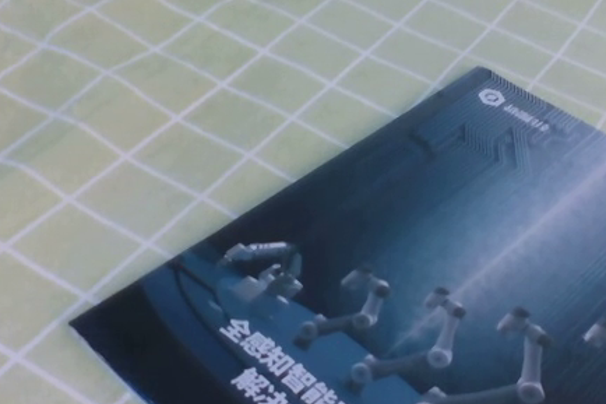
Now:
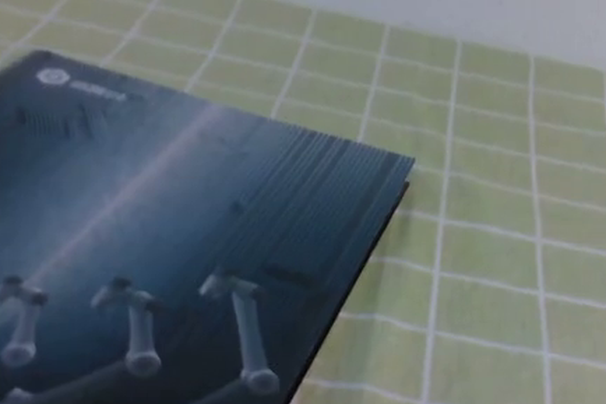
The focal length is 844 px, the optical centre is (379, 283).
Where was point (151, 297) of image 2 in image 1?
[543, 332]
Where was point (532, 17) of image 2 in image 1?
out of view
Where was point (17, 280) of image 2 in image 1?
[445, 291]
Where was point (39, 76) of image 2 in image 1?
[480, 95]
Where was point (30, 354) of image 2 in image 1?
[447, 360]
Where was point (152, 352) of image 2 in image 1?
[538, 385]
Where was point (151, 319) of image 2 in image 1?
[541, 353]
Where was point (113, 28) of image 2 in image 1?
[546, 47]
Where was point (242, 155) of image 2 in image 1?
out of view
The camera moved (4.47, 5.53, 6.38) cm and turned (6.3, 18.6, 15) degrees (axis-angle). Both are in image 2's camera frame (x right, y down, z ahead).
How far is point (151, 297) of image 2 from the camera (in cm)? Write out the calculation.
In image 1: (543, 332)
Lens distortion: small
Corrected for the turn = (543, 332) rotated by (-6.3, -18.6, -15) degrees = (289, 416)
Shift in x = 289 - 151 = 138 px
Pixels from centre = 289 - 379 = -90 px
Depth = (focal length × move right - pixels from centre × move ahead) / shift = (844 × 4.47 - (-90) × 6.38) / 138 = (3772.68 - (-574.2)) / 138 = 4346.88 / 138 = 31.5 cm
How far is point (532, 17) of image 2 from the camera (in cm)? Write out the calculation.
In image 1: out of view, so can't triangulate
Depth by eye ≈ 52.9 cm
